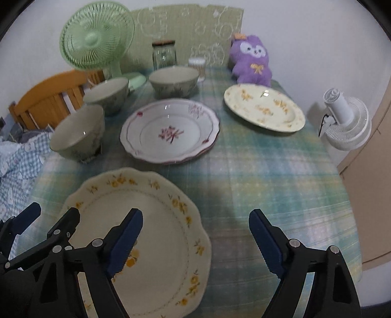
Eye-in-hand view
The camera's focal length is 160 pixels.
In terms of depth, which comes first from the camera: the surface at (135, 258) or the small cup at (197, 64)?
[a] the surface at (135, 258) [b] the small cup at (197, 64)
[a]
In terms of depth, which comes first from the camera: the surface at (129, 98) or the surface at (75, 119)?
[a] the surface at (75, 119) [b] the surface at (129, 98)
[a]
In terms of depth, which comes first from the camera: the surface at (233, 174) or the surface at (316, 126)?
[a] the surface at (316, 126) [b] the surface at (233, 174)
[b]
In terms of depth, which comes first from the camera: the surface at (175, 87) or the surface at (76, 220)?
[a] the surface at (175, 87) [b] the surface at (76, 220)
[b]
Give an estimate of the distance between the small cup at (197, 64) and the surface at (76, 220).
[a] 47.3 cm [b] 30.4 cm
[a]
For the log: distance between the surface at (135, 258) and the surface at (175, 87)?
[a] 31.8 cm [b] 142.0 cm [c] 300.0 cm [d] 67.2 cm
[a]
